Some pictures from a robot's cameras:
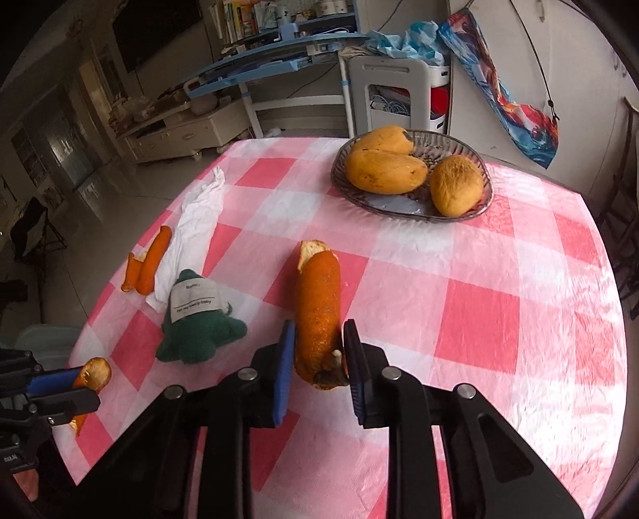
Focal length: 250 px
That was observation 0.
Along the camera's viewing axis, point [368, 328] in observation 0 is 0.14 m out.
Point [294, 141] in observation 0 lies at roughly 0.28 m from the camera.
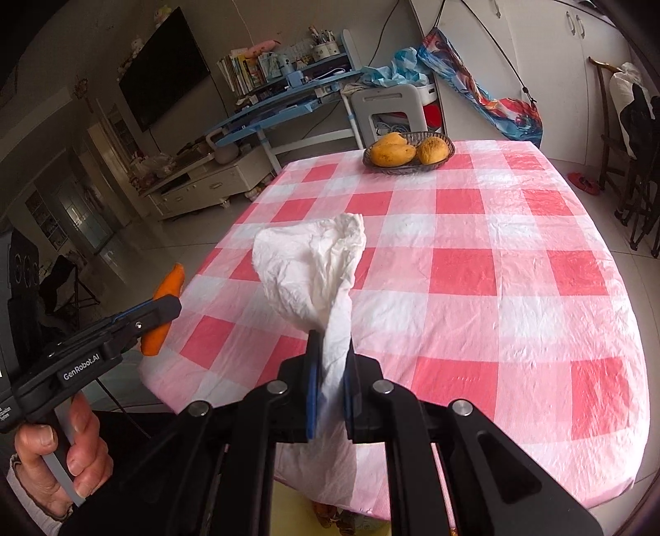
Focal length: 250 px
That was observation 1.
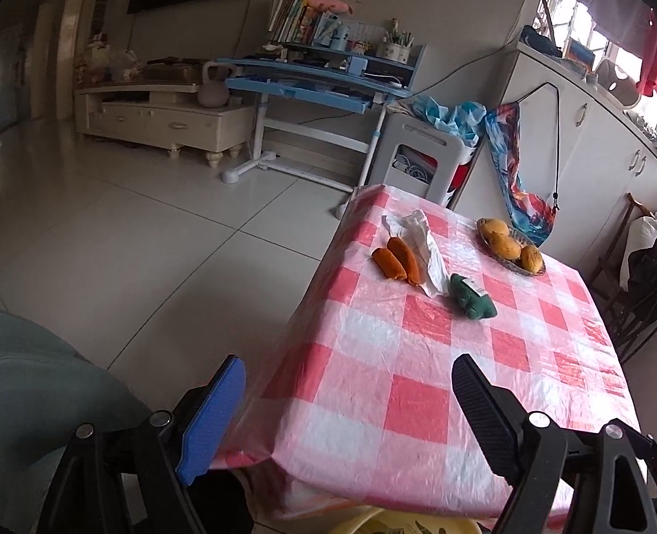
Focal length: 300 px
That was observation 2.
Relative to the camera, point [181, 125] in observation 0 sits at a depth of 1.16 m.
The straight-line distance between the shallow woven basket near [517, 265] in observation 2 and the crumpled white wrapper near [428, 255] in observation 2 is 0.21 m.
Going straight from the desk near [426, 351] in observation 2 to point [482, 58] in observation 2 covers 1.43 m.
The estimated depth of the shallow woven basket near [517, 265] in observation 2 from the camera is 0.43 m.
